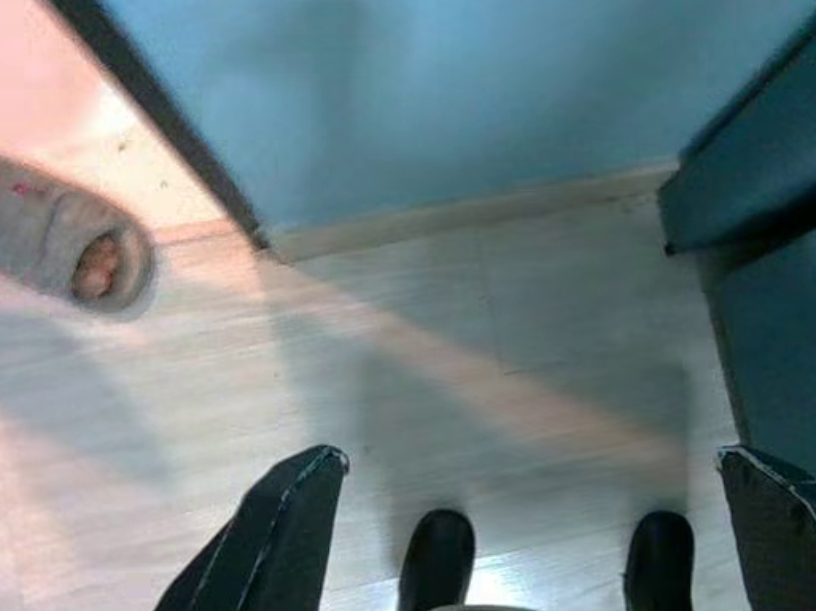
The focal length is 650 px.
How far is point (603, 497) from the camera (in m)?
0.700
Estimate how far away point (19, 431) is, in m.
0.633
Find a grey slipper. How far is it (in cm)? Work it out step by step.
Position in the image: (61, 241)
Edge pixels: (31, 289), (75, 181)
Span in pixels = √((75 − 31)² + (289 − 181)²) = 117 px
Physical span ≈ 11.4 cm
Distance from the camera = focal length × physical span ÷ span in pixels = 650 × 11.4 ÷ 117 = 63.3 cm
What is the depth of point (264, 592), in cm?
7.5
